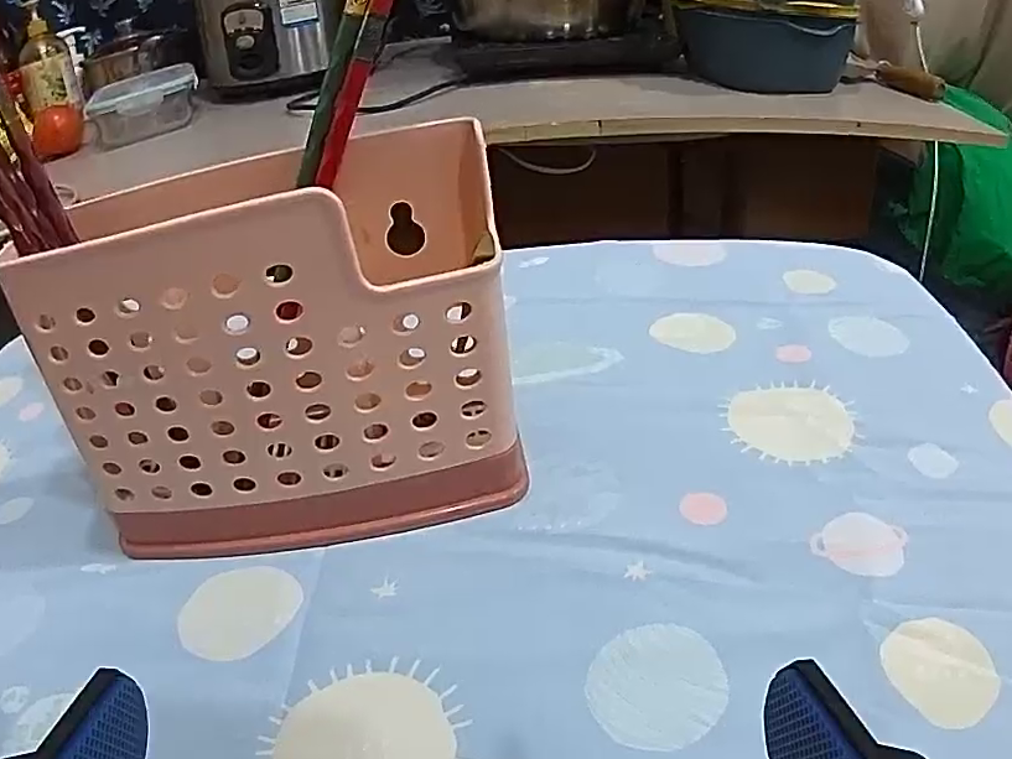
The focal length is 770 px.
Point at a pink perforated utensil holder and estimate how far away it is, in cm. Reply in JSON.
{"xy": [268, 360], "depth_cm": 26.5}
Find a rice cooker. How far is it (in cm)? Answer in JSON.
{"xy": [268, 3], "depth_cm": 83.6}
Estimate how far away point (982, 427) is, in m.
0.318
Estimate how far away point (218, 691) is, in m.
0.261
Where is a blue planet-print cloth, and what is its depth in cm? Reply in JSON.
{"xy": [700, 570], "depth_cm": 27.6}
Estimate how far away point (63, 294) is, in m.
0.243
